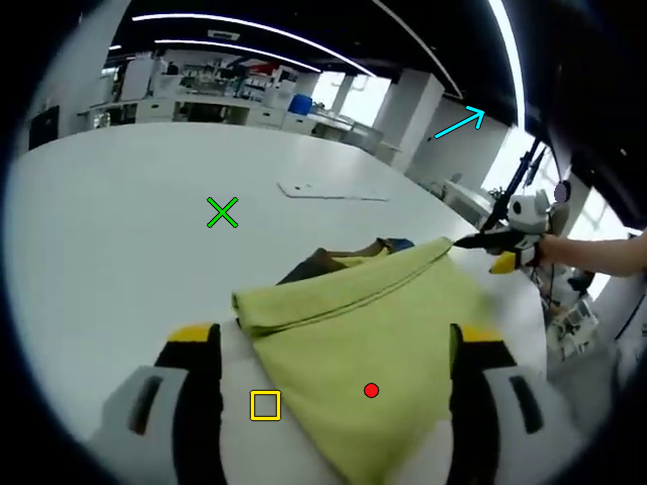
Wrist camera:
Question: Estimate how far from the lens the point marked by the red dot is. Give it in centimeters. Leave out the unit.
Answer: 13.1

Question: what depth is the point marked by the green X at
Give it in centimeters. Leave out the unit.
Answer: 25.1

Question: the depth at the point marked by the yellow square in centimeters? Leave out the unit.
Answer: 10.3

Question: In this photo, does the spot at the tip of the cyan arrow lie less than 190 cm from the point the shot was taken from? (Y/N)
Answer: N

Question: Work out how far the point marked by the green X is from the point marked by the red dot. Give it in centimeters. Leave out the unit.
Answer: 25.8

